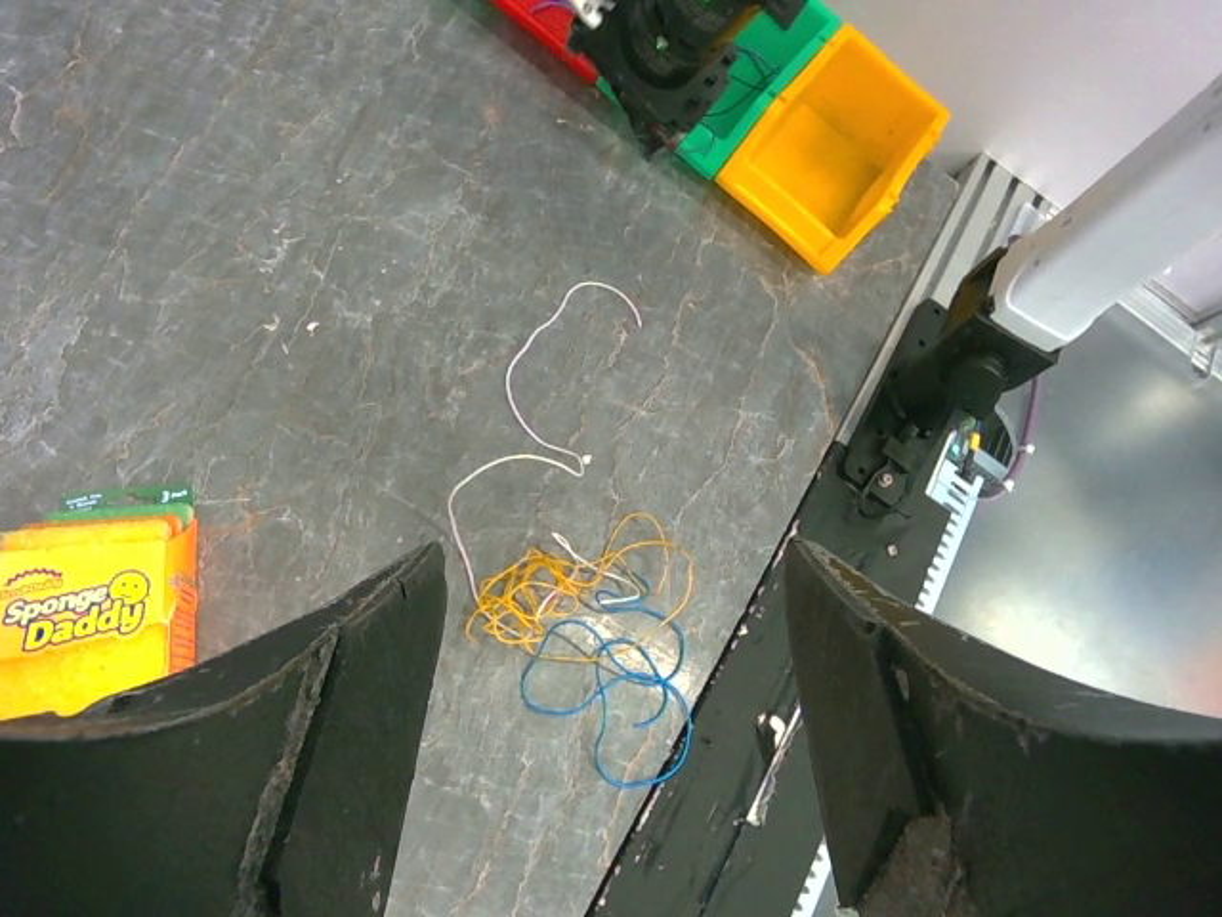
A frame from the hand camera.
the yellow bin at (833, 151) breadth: 4.8 inches
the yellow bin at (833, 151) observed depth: 26.8 inches
